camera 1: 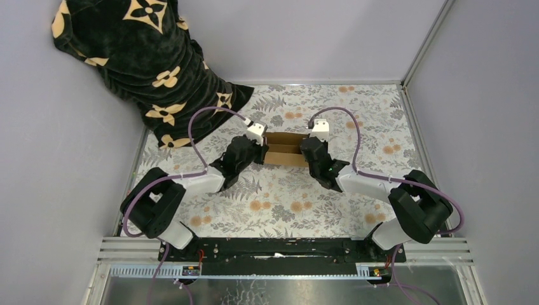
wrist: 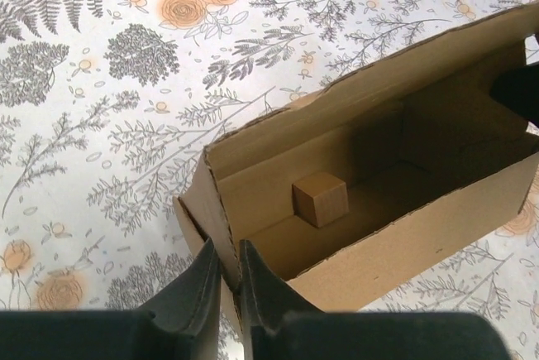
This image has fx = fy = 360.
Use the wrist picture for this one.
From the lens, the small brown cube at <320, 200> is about 22.7 cm away.
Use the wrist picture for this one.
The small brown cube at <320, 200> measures 3.6 cm across.
